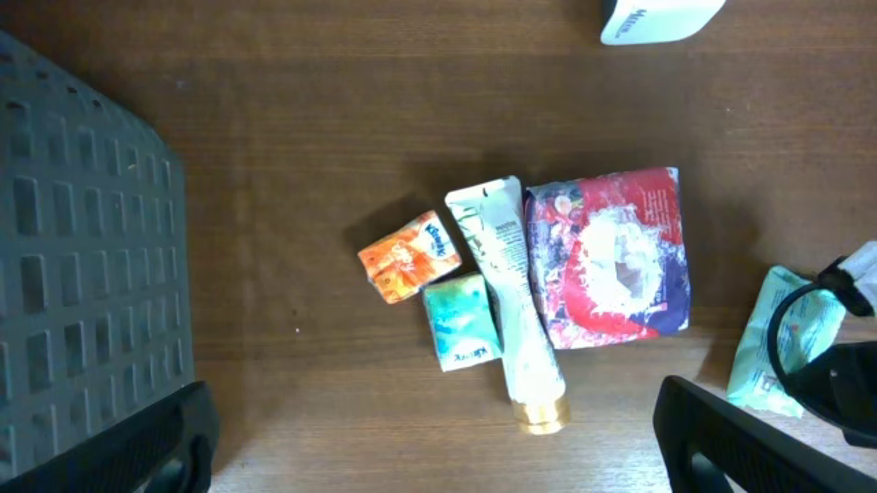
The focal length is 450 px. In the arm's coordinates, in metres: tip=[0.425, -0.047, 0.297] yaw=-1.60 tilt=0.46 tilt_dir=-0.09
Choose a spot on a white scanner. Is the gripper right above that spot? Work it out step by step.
White scanner: pixel (644, 21)
Spot straight below the gripper: (427, 288)
Offset right in the picture ≈ 0.176 m
Offset up in the picture ≈ 0.225 m
Picture right, in the arm's axes = (cos(yaw), sin(yaw)) = (cos(-1.60), sin(-1.60)) = (-0.029, -1.000)
Picture up, in the arm's axes = (-sin(yaw), cos(yaw)) = (1.000, -0.029)
Move = offset right × picture right + offset up × picture up = 0.176 × (-0.029, -1.000) + 0.225 × (1.000, -0.029) = (0.220, -0.183) m
Target = tip + move = (0.425, -0.047) + (0.220, -0.183) = (0.645, -0.230) m
Length of the move = √(0.220² + (-0.183)²) = 0.286 m
Lined up (within 0.02 m)? 0.286 ≥ 0.02, so no
